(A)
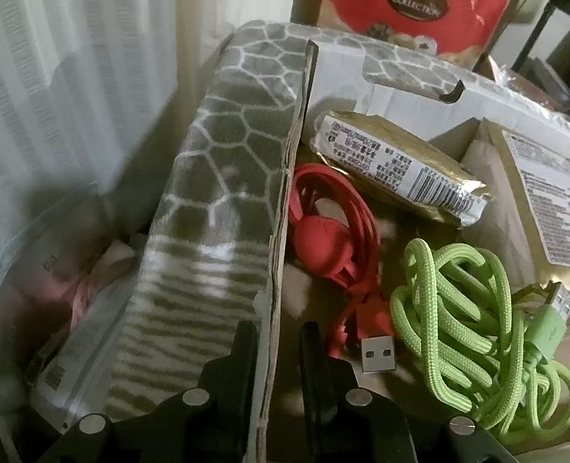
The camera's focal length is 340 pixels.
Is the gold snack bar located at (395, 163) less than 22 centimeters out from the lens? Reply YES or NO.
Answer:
YES
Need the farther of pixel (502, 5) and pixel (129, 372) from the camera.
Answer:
Pixel (502, 5), by depth.
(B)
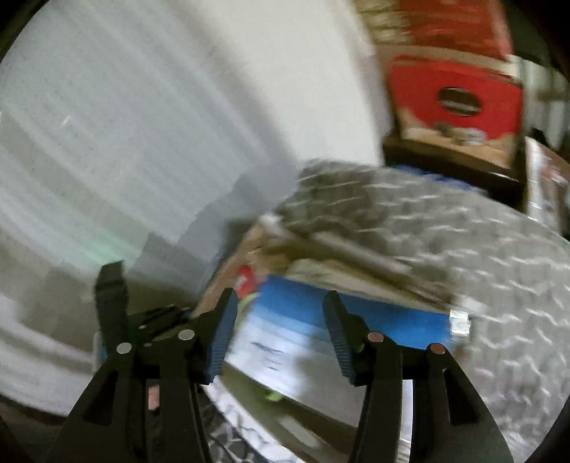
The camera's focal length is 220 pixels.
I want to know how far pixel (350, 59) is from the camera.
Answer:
31.1 centimeters.
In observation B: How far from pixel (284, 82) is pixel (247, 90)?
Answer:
Estimated: 5.9 centimeters.
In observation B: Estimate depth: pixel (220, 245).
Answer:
Roughly 57.9 centimeters from the viewpoint.
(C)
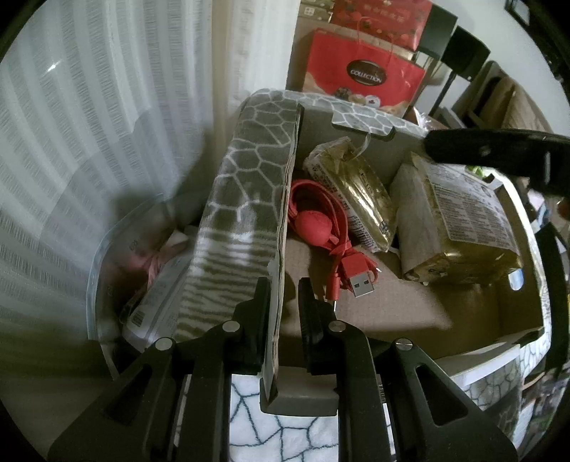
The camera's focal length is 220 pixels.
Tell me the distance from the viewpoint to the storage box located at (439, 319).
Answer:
Maybe 13.1 centimeters.
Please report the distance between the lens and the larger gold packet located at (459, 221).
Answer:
Roughly 11.5 centimeters from the viewpoint.
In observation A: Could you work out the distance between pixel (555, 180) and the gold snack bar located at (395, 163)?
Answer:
9.3 centimeters
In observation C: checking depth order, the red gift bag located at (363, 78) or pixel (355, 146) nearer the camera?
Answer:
Pixel (355, 146) is nearer.
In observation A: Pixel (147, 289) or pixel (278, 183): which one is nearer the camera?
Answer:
Pixel (147, 289) is closest.
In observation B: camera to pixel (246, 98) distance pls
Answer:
About 30.4 centimeters from the camera.
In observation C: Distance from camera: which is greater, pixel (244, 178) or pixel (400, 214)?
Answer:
Pixel (244, 178), it's more distant.
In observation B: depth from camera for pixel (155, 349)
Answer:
Pixel (155, 349) sits about 6.9 centimeters away.
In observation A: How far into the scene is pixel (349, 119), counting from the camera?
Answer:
Approximately 12.3 centimeters.
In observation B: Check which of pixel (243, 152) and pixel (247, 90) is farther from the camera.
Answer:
I'd go with pixel (243, 152).
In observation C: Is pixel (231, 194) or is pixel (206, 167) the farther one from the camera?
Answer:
Pixel (206, 167) is the more distant one.
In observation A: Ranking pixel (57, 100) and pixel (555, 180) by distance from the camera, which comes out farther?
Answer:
Pixel (57, 100) is deeper.
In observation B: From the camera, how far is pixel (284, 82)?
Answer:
28.5 centimeters from the camera.
